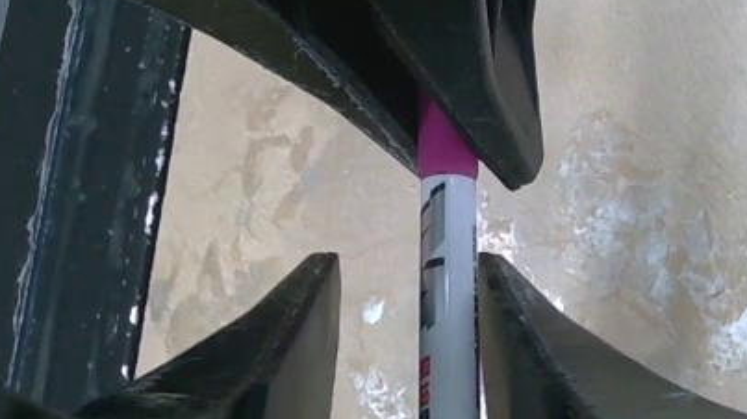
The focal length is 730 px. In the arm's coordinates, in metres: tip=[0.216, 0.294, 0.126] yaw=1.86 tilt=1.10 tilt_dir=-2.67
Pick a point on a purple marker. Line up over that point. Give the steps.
Purple marker: pixel (449, 379)
Where the gripper would land: (525, 292)
Offset right in the picture ≈ 0.016 m (as if seen from straight overhead; perspective puts the point's pixel left of the landing spot)
Offset up in the picture ≈ -0.019 m
Picture right, in the arm's axes = (cos(yaw), sin(yaw)) = (cos(1.86), sin(1.86)) = (-0.285, 0.958)
Picture up, in the arm's axes = (-sin(yaw), cos(yaw)) = (-0.958, -0.285)
Move = offset right × picture right + offset up × picture up = 0.016 × (-0.285, 0.958) + (-0.019) × (-0.958, -0.285) = (0.014, 0.021) m
Goal = tip + move = (0.216, 0.294) + (0.014, 0.021) = (0.230, 0.315) m
Length of the move = √(0.014² + 0.021²) = 0.025 m
Already lined up (within 0.02 m)? 0.025 ≥ 0.02, so no
